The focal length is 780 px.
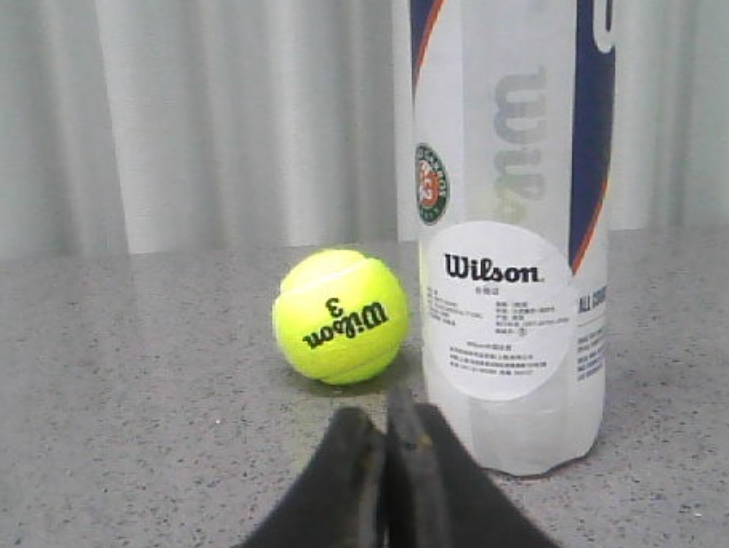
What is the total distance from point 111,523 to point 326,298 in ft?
0.444

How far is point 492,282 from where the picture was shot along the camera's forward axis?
28.6 cm

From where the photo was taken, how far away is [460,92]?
10.68 inches

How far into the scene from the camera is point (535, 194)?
274mm

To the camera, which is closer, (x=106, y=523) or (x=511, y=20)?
(x=511, y=20)

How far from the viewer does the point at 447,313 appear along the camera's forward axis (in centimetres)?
30.0

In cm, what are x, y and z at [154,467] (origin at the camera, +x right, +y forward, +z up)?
(-8.9, 33.7, -8.2)

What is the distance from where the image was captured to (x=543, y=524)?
28.2 centimetres

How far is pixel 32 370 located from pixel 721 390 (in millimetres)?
364

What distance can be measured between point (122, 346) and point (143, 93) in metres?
0.263

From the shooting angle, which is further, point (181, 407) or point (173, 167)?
point (173, 167)

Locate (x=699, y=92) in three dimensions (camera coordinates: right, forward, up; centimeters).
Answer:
(28.9, 67.7, 15.7)

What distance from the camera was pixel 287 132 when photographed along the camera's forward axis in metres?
0.656

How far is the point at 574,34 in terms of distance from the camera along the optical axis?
0.851 feet

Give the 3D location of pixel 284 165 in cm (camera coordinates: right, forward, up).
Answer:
(-6.8, 66.9, 9.2)

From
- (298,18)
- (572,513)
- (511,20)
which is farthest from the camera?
(298,18)

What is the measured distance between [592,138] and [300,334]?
17.0 cm

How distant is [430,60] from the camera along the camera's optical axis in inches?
10.87

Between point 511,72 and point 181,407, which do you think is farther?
point 181,407

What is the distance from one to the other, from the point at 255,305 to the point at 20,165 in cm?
28.7

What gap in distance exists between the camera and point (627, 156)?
665 mm

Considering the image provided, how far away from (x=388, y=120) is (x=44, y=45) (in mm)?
293

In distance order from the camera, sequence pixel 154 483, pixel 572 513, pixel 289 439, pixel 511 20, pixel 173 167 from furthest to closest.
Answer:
pixel 173 167
pixel 289 439
pixel 154 483
pixel 572 513
pixel 511 20
